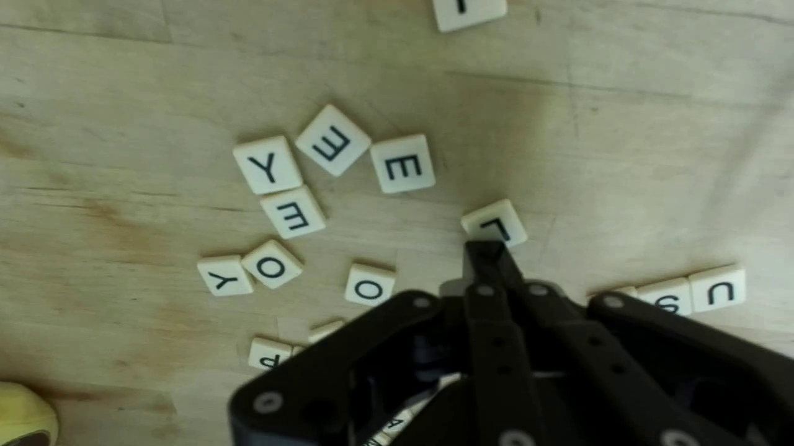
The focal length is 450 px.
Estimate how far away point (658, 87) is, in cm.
13.6
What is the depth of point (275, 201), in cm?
16.4
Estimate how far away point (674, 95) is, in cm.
13.7
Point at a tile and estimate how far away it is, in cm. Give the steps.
Position in the image: (263, 157)
Opposite edges: (257, 140), (278, 191)
Size in the image = √((278 − 257)² + (191 − 140)²) = 55 px
Actual size ≈ 1.9 cm
Distance from the camera = focal length × actual size ÷ size in the image = 450 × 1.9 ÷ 55 = 15.5 cm
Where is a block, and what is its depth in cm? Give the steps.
Position in the image: (332, 140)
Opposite edges: (310, 122), (354, 161)
Size in the image = √((354 − 310)² + (161 − 122)²) = 59 px
Actual size ≈ 1.9 cm
Distance from the camera = focal length × actual size ÷ size in the image = 450 × 1.9 ÷ 59 = 14.5 cm
